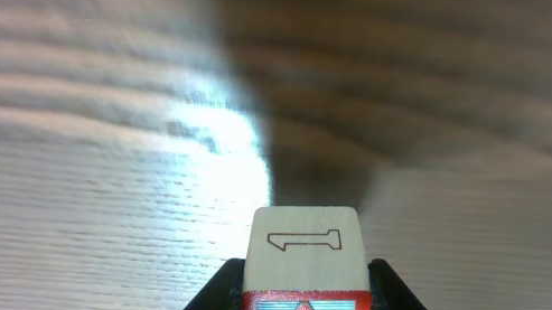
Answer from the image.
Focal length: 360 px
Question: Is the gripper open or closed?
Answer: It is closed on an object.

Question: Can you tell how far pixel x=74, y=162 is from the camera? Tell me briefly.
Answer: Its depth is about 4.8 inches.

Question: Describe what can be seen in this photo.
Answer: A pale block with an outlined number 1 on top and a red edge is at the bottom of the view, between black gripper fingers. Behind it is a brown surface with wood grain, with a bright patch of glare and a dark shadow or reflection. Nothing else is clearly visible on the surface.

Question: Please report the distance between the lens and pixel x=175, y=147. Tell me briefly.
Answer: Its depth is about 4.6 inches.

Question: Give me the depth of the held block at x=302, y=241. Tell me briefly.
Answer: I'd say 3.6 inches.

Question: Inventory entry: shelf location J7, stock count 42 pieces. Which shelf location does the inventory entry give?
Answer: Shelf location J7

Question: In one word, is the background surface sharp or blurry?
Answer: Blurry

